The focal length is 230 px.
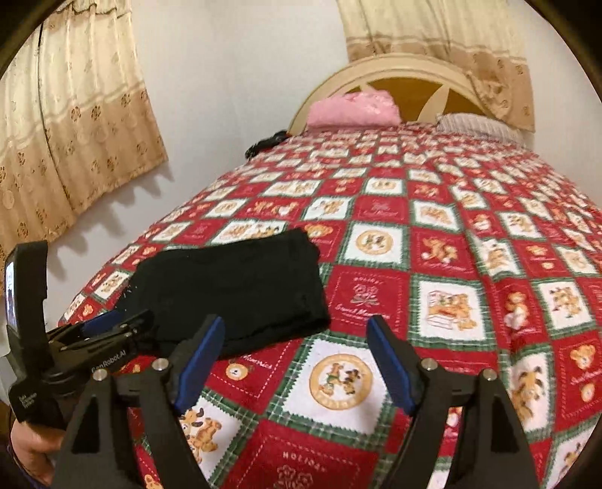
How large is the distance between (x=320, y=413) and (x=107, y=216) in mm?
1414

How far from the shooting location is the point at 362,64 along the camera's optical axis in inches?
44.94

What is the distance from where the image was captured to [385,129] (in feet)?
3.482

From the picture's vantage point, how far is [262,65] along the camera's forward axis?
1.419 metres

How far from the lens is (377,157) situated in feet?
2.083

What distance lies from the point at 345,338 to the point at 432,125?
1.516 meters

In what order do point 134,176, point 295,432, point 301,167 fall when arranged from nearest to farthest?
point 295,432 < point 301,167 < point 134,176

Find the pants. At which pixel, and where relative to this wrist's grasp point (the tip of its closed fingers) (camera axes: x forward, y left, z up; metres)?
(233,286), offset (0.111, 0.067, 0.004)

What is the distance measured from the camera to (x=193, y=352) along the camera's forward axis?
0.079 metres

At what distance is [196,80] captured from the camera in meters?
1.274

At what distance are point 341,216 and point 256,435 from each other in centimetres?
32.0

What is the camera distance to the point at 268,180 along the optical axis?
1.990 ft

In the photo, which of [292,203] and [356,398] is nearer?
[356,398]

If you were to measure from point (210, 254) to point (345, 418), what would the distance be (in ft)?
0.815

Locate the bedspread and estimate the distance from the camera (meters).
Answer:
[451, 244], 0.255 meters

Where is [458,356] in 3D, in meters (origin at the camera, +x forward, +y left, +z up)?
(0.147, -0.139, -0.085)

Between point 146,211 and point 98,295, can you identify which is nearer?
point 98,295

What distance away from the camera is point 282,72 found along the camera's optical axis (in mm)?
1408

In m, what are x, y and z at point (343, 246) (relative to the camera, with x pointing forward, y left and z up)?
(0.300, -0.064, 0.012)
